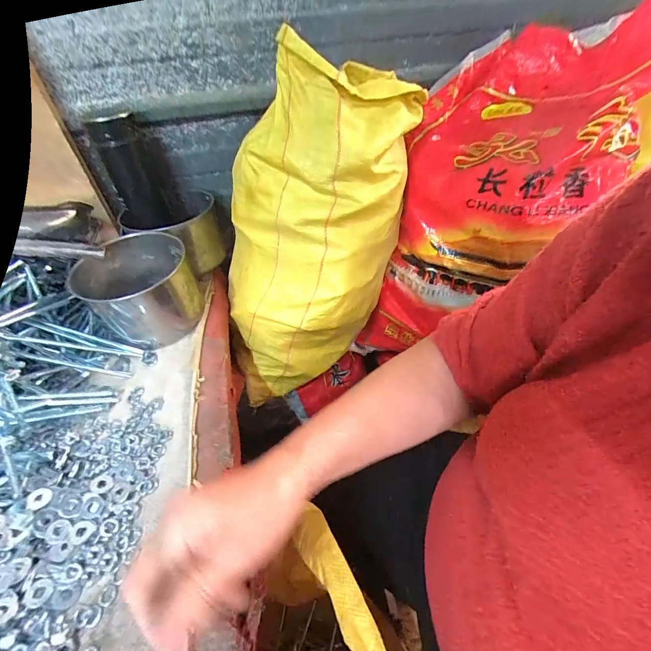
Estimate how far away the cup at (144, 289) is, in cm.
46.4
